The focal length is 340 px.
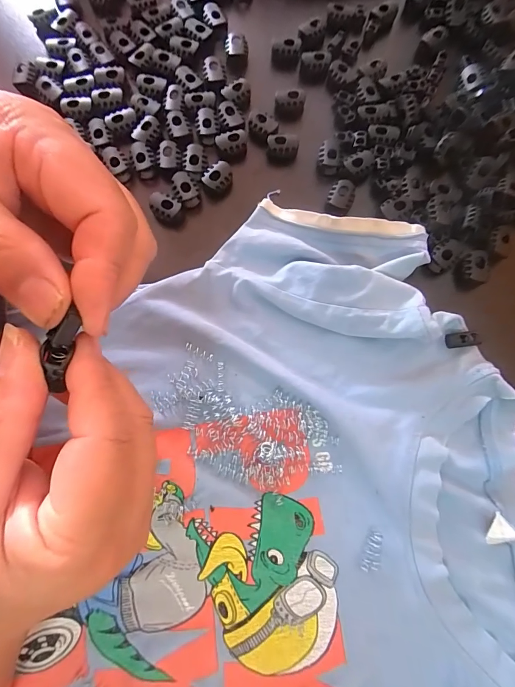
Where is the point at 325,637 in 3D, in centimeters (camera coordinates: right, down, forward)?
(3.6, 15.4, 17.8)

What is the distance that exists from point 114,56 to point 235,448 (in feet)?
0.95

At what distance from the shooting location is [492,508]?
0.19 meters

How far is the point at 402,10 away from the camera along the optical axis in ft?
0.89

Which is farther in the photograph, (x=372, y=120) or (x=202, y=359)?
(x=372, y=120)

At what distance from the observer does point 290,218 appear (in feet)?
0.73

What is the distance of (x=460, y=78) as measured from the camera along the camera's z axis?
0.25 meters

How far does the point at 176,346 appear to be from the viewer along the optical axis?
8.22 inches

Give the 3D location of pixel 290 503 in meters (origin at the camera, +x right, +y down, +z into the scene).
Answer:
(0.018, 0.090, 0.192)

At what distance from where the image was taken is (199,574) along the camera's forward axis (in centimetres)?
18.3

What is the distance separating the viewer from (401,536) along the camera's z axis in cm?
18.7

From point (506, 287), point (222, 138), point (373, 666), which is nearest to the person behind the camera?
point (373, 666)

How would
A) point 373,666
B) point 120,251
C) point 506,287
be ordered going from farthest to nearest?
point 506,287 > point 373,666 > point 120,251

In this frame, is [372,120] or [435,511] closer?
[435,511]

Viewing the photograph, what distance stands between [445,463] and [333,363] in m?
0.08

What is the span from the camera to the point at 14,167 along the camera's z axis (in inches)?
4.30

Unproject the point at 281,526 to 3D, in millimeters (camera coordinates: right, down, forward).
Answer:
(13, 100, 186)

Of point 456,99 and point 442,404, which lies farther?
point 456,99

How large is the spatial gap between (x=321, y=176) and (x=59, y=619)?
1.015 ft

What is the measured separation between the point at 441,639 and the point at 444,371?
0.14 meters

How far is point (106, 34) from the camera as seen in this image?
25.5cm

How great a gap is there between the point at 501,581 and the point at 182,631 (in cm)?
17.2

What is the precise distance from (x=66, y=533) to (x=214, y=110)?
0.855ft
